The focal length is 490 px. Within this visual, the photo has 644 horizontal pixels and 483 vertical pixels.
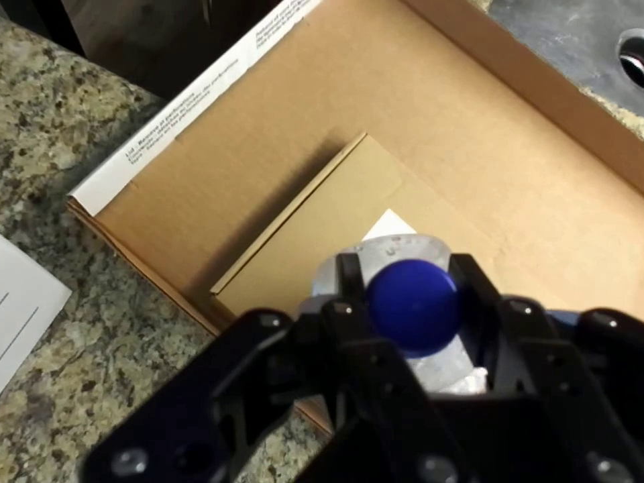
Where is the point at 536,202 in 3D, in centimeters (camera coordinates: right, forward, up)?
(17.2, 39.7, 3.1)

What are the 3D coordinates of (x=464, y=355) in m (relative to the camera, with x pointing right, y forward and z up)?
(0.057, 0.198, -0.046)

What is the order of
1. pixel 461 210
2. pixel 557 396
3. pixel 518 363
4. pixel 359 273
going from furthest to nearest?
pixel 461 210, pixel 359 273, pixel 518 363, pixel 557 396

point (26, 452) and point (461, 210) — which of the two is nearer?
point (26, 452)

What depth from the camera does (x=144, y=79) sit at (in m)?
1.242

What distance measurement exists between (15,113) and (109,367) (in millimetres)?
193

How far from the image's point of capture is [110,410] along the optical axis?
310 mm

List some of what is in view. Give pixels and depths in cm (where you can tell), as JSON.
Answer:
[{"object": "metal sink", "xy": [577, 54], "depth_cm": 66.2}, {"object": "shallow cardboard tray", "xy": [262, 88], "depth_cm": 38.4}, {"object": "flat carton", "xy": [316, 221], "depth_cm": 34.5}, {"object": "clear water bottle", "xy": [403, 249]}, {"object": "blue cap", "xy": [412, 314], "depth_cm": 15.7}]

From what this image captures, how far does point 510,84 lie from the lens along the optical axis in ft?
1.357

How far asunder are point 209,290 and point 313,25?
0.762 ft

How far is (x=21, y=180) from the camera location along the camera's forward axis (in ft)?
1.104

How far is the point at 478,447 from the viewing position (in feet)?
0.275

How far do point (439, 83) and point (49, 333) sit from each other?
345 millimetres

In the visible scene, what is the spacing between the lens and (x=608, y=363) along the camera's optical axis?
117 mm

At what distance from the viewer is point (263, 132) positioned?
0.376 m

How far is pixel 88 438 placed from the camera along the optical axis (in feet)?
0.995

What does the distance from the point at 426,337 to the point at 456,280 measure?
0.022m
